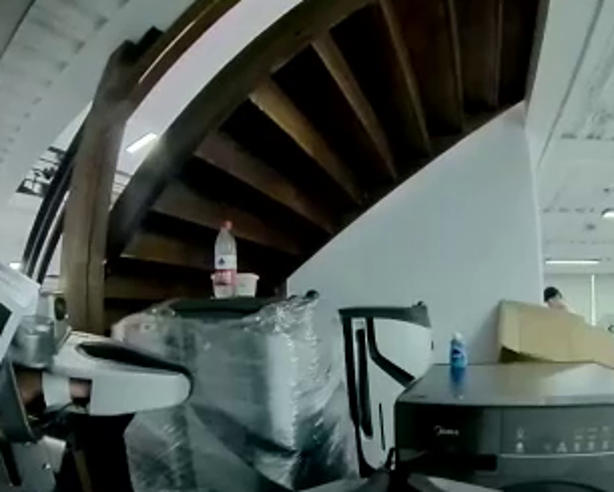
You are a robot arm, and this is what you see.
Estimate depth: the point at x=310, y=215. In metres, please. 1.83
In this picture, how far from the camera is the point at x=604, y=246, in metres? 3.36
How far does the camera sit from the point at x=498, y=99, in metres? 1.77
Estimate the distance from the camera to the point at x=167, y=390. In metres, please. 0.21
